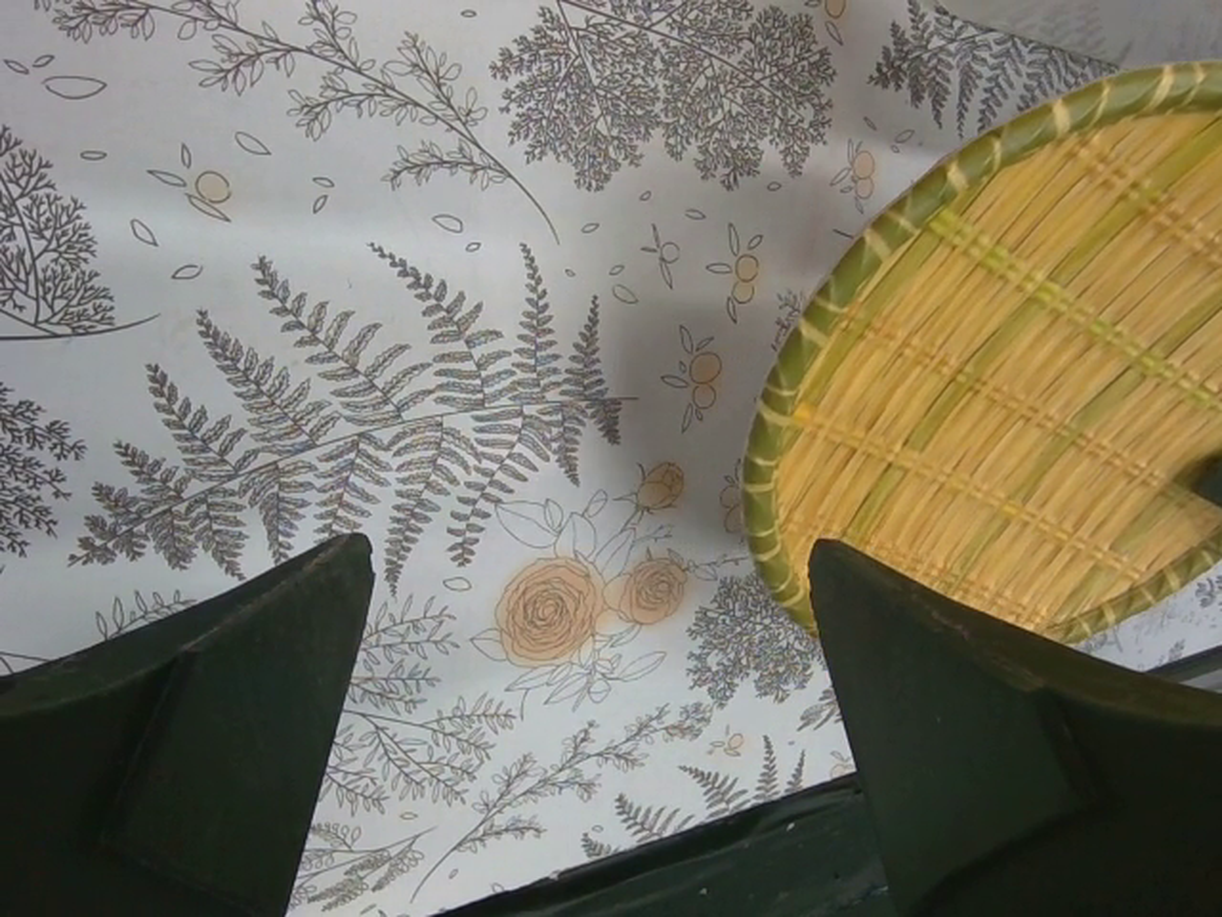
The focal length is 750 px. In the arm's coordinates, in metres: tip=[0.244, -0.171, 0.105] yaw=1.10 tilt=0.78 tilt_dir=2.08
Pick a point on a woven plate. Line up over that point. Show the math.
Woven plate: pixel (990, 411)
Where the gripper would land: (449, 460)
Gap right in the image ≈ 0.122 m
Gap up in the image ≈ 0.019 m
Image right, in the arm's axes = (cos(yaw), sin(yaw)) = (cos(1.10), sin(1.10)) = (0.454, 0.891)
Image up, in the arm's axes = (-sin(yaw), cos(yaw)) = (-0.891, 0.454)
Move = gap right × image right + gap up × image up = 0.122 × (0.454, 0.891) + 0.019 × (-0.891, 0.454) = (0.038, 0.117) m
New position = tip + move = (0.244, -0.171) + (0.038, 0.117) = (0.282, -0.054) m
Length of the move = √(0.038² + 0.117²) = 0.123 m
Lined up already (within 0.02 m)? 0.123 ≥ 0.02, so no
